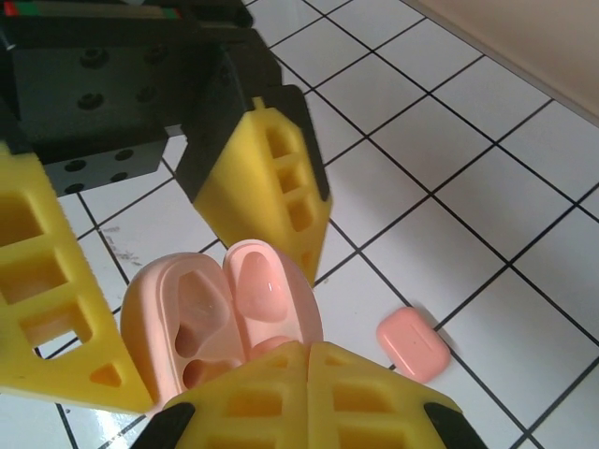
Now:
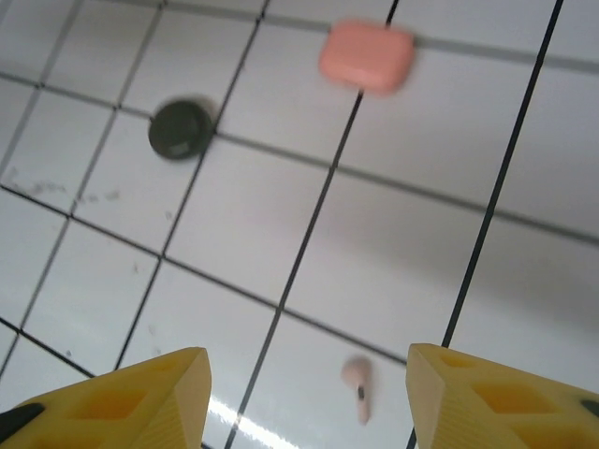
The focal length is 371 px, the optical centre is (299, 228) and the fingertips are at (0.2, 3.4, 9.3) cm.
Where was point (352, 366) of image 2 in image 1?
out of view
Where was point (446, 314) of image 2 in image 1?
out of view
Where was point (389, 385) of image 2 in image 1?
out of view
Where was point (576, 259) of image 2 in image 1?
out of view
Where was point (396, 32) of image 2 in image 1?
[440, 338]
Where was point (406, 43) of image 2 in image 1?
[443, 360]
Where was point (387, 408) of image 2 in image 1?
out of view
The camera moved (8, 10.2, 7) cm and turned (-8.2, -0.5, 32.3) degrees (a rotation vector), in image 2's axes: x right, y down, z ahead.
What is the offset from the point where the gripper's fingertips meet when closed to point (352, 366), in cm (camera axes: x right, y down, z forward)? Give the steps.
In image 1: out of view, so can't triangulate
Estimated depth: about 22.1 cm
Right of the camera = (x - centre x) * depth / focal length = (352 - 299) * 22.1 / 371 = 3.2 cm
Down from the camera = (y - centre y) * depth / focal length = (366 - 228) * 22.1 / 371 = 8.2 cm
Offset = (right, down, depth) - fingertips = (3.2, 8.2, 22.1) - (0.2, 3.4, 9.3) = (3.0, 4.8, 12.8) cm
Is that point where the fingertips would close? no
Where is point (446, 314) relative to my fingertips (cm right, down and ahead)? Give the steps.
In image 1: out of view, so can't triangulate
Estimated depth: about 21.2 cm
Right of the camera = (x - centre x) * depth / focal length = (446 - 299) * 21.2 / 371 = 8.4 cm
Down from the camera = (y - centre y) * depth / focal length = (314 - 228) * 21.2 / 371 = 4.9 cm
Offset = (right, down, depth) - fingertips = (8.4, 4.9, 21.2) - (0.2, 3.4, 9.3) = (8.2, 1.5, 11.9) cm
Is that point where the fingertips would close? no
